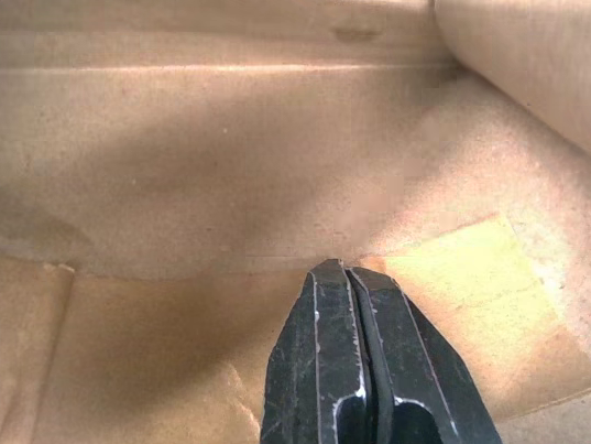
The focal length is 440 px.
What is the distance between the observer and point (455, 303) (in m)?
0.10

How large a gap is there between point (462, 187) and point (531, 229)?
20 millimetres

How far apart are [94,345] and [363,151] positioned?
0.08 meters

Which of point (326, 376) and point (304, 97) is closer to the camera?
point (326, 376)

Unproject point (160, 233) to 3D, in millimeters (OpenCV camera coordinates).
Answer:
(-35, 3, 113)

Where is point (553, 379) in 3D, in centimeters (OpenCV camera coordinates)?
(5.6, 3.4, 9.1)

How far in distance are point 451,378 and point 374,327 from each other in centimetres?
1.4

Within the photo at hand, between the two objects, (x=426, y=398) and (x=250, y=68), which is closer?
(x=426, y=398)

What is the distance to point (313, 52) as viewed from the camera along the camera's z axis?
4.74 inches

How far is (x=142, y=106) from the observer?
118 millimetres

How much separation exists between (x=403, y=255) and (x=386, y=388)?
5.3cm

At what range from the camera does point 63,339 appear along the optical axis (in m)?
0.10

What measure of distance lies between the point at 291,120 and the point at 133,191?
4.6 centimetres

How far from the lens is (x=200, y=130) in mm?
118

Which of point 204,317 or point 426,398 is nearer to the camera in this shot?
point 426,398

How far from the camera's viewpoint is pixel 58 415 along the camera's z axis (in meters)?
0.09

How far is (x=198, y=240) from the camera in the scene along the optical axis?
11.3 cm

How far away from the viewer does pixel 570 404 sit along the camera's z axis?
0.09m

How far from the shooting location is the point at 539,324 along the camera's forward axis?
96mm

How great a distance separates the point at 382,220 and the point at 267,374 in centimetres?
5.8

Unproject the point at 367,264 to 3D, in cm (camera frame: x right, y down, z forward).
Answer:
(1.8, 1.1, 11.0)
